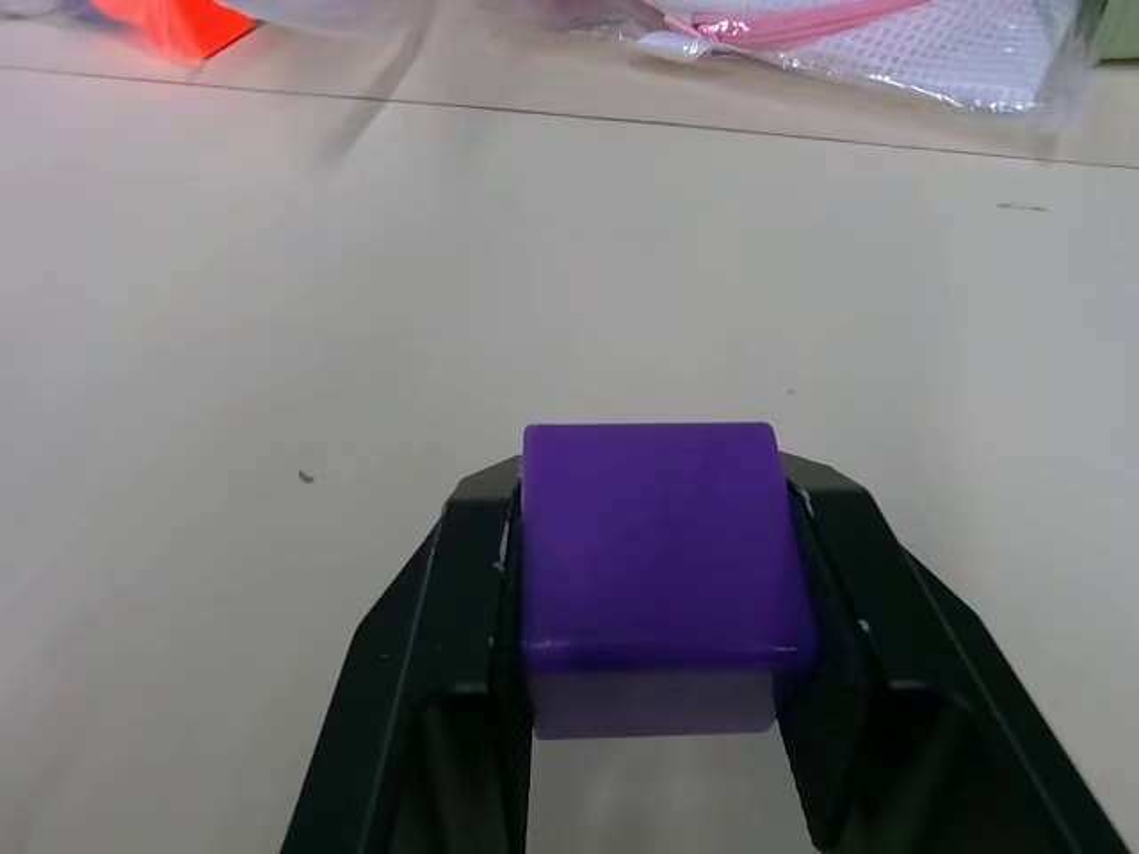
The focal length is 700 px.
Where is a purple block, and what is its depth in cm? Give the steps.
Location: (652, 563)
Endpoints: (524, 583), (805, 576)
Span in pixels = sqrt((805 - 524)^2 + (583 - 576)^2) = 281 px
Actual span ≈ 2.7 cm
Distance from the camera = focal length * actual span / span in pixels = 700 * 2.7 / 281 = 6.7 cm
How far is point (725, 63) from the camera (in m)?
0.234
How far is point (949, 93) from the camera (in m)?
0.207
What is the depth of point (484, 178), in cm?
20.9
